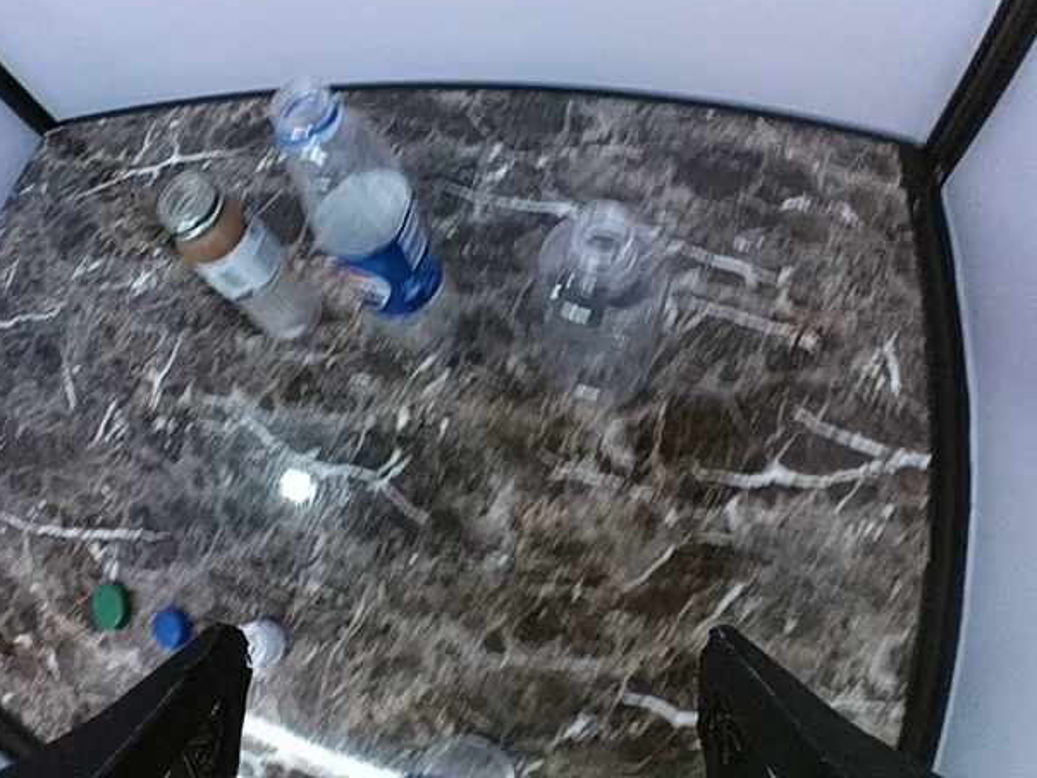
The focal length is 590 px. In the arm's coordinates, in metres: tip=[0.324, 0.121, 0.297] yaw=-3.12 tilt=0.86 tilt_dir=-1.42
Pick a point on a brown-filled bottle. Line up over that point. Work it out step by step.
Brown-filled bottle: at (233, 248)
Going straight down, the gripper lands at: (543, 622)
Offset right in the image ≈ -0.177 m
Offset up in the image ≈ 0.216 m
Image right, in the arm's axes = (cos(yaw), sin(yaw)) = (cos(-3.12), sin(-3.12)) = (-1.000, -0.022)
Image up, in the arm's axes = (-sin(yaw), cos(yaw)) = (0.022, -1.000)
Move = offset right × image right + offset up × image up = -0.177 × (-1.000, -0.022) + 0.216 × (0.022, -1.000) = (0.182, -0.212) m
Goal = tip + move = (0.324, 0.121) + (0.182, -0.212) = (0.506, -0.091) m
Distance to move = √(0.182² + (-0.212)²) = 0.279 m
Lined up to begin with (within 0.02 m)? 0.279 ≥ 0.02, so no
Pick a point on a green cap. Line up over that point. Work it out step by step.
Green cap: at (110, 601)
Going straight down, the gripper lands at: (543, 622)
Offset right in the image ≈ -0.348 m
Offset up in the image ≈ -0.009 m (measured in the arm's xy plane; from this camera angle, the point appears above the landing spot)
Image right, in the arm's axes = (cos(yaw), sin(yaw)) = (cos(-3.12), sin(-3.12)) = (-1.000, -0.022)
Image up, in the arm's axes = (-sin(yaw), cos(yaw)) = (0.022, -1.000)
Move = offset right × image right + offset up × image up = -0.348 × (-1.000, -0.022) + (-0.009) × (0.022, -1.000) = (0.348, 0.017) m
Goal = tip + move = (0.324, 0.121) + (0.348, 0.017) = (0.672, 0.138) m
Distance to move = √(0.348² + 0.017²) = 0.348 m
Lined up to begin with (within 0.02 m)? 0.348 ≥ 0.02, so no
